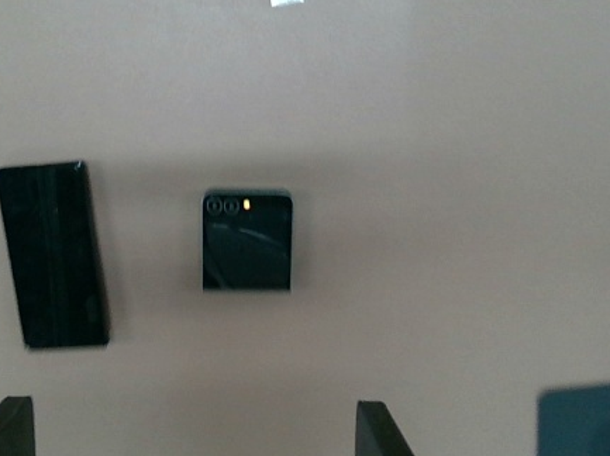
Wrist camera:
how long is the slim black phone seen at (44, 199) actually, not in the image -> about 152 mm
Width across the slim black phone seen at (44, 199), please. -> about 72 mm
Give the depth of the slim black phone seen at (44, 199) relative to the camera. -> about 428 mm
